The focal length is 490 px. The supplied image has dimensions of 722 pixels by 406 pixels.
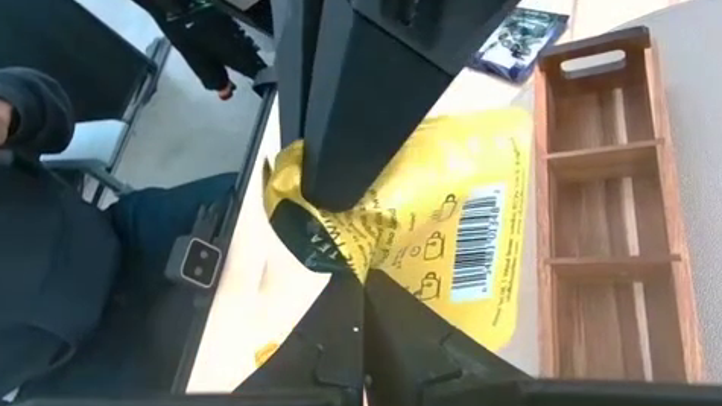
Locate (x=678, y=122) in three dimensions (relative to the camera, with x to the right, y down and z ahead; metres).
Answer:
(0.227, -0.058, 0.377)

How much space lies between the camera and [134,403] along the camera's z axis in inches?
1.28

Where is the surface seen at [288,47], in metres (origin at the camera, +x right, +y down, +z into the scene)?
(-0.016, -0.033, 0.105)

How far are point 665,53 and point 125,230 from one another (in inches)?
32.61

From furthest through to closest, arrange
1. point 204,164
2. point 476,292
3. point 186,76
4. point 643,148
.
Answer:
point 186,76, point 204,164, point 643,148, point 476,292

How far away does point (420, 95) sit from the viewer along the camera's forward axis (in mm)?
100

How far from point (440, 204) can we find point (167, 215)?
0.79m

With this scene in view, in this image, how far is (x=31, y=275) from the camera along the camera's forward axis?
0.67m

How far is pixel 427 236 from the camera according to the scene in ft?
0.37

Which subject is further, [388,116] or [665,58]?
[665,58]

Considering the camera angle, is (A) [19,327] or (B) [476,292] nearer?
(B) [476,292]

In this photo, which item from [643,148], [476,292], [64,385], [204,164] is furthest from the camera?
[204,164]

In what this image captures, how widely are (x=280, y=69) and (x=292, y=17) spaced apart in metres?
0.01

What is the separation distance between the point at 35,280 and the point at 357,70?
2.494ft

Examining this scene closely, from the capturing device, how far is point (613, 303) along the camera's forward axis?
1.113ft

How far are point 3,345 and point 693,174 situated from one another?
82.8cm

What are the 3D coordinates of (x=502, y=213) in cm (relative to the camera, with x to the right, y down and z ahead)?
(3.3, 0.3, 11.9)

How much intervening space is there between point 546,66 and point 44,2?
2.31 m

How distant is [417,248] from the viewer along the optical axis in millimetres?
114

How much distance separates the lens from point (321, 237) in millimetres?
103

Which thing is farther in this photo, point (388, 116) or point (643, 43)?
point (643, 43)

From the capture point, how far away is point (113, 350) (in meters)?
0.75

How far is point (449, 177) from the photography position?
112 mm
